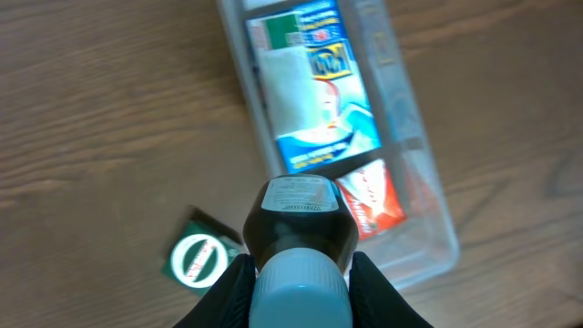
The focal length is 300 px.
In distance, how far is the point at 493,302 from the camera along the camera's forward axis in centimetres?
34.6

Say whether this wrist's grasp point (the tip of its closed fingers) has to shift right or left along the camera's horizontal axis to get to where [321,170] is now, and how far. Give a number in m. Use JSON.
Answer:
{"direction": "right", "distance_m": 0.030}

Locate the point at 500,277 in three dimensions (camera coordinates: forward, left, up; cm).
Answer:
(34.7, -24.5, -13.4)

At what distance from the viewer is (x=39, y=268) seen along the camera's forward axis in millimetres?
325

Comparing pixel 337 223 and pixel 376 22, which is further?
pixel 376 22

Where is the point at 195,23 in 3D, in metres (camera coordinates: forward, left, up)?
(0.343, 0.115, 0.165)

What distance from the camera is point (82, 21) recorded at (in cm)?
33.7

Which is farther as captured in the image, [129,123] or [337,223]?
[129,123]

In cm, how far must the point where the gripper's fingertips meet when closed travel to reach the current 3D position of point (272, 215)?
1.8

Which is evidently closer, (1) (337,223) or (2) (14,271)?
(1) (337,223)

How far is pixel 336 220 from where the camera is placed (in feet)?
0.32

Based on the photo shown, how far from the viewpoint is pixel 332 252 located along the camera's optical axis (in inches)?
3.62

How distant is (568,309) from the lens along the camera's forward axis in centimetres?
35.0

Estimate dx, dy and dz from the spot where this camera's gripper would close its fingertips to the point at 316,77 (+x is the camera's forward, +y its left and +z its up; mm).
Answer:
(211, -24, 123)

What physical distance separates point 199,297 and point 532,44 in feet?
1.64

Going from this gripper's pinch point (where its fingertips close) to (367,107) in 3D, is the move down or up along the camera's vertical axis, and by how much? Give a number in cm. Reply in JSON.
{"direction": "up", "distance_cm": 9.5}

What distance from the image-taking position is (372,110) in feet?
1.14

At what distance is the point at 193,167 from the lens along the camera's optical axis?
33.6 cm

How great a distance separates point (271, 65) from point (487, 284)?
1.154 ft

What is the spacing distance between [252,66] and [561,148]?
38.6 centimetres

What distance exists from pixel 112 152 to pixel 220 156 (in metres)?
0.12

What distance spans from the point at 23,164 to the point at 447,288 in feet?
1.66

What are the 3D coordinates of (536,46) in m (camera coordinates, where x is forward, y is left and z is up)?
(0.360, -0.299, 0.145)

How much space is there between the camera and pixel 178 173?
33.5 cm

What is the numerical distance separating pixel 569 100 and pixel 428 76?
0.18 meters
